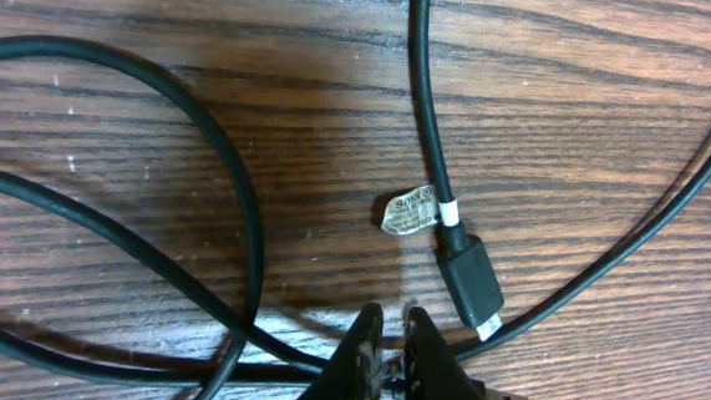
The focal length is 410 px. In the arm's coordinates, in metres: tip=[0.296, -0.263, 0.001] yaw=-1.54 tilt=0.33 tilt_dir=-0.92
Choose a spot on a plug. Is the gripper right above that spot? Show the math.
Plug: pixel (463, 261)
Going straight down, the gripper lands at: (385, 304)
Gap right in the picture ~ 0.017 m
Gap up in the picture ~ 0.014 m
Picture right, in the arm's axes = (cos(yaw), sin(yaw)) = (cos(-1.54), sin(-1.54)) = (0.031, -1.000)
Picture up, in the arm's axes = (-sin(yaw), cos(yaw)) = (1.000, 0.031)
Move = gap right * picture right + gap up * picture up = 0.017 * (0.031, -1.000) + 0.014 * (1.000, 0.031) = (0.015, -0.017) m
New position = tip + move = (0.296, -0.263) + (0.015, -0.017) = (0.311, -0.280) m
Length of the move = sqrt(0.015**2 + (-0.017)**2) = 0.023 m
Lined up (within 0.02 m)? 0.023 >= 0.02, so no
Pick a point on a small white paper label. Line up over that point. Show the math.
Small white paper label: pixel (411, 212)
Going straight down, the gripper lands at: (385, 304)
Gap right in the picture ~ 0.006 m
Gap up in the picture ~ 0.027 m
Picture right, in the arm's axes = (cos(yaw), sin(yaw)) = (cos(-1.54), sin(-1.54)) = (0.031, -1.000)
Picture up, in the arm's axes = (-sin(yaw), cos(yaw)) = (1.000, 0.031)
Move = gap right * picture right + gap up * picture up = 0.006 * (0.031, -1.000) + 0.027 * (1.000, 0.031) = (0.027, -0.005) m
New position = tip + move = (0.296, -0.263) + (0.027, -0.005) = (0.323, -0.268) m
Length of the move = sqrt(0.027**2 + (-0.005)**2) = 0.027 m
Lined up before moving (within 0.02 m)? 0.027 >= 0.02, so no
